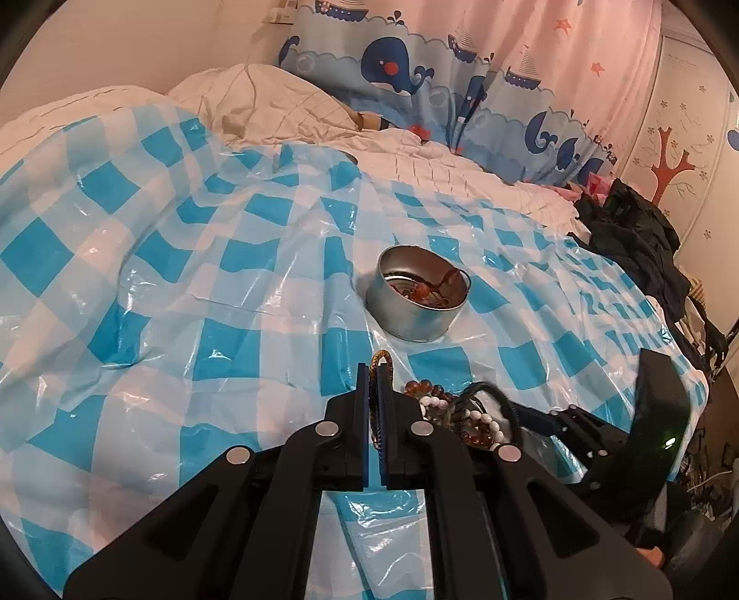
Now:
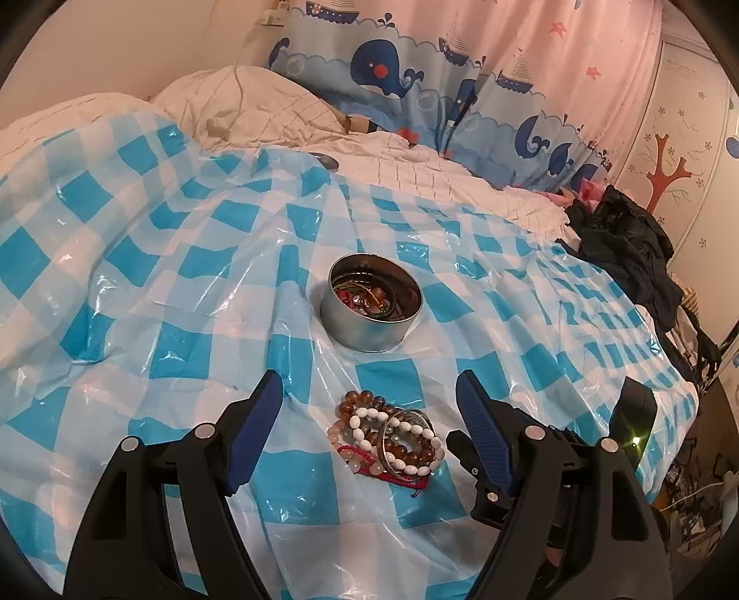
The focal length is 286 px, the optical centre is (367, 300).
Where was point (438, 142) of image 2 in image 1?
[449, 138]
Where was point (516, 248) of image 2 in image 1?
[534, 241]
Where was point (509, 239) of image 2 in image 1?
[527, 233]
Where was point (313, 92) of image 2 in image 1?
[324, 89]
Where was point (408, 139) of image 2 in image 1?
[420, 135]
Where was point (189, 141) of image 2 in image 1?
[210, 136]
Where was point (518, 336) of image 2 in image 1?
[549, 325]
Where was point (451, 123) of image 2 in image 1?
[462, 119]
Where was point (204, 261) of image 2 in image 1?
[246, 255]
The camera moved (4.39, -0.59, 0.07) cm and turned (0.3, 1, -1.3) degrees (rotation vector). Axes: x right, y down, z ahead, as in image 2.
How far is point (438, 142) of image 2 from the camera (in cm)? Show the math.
Same point in image 1: (449, 138)
Lens distortion: too large to triangulate
Estimated depth ≈ 98.2 cm
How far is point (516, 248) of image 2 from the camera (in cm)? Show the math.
Same point in image 1: (534, 241)
Lens distortion: too large to triangulate
Estimated depth ≈ 56.8 cm
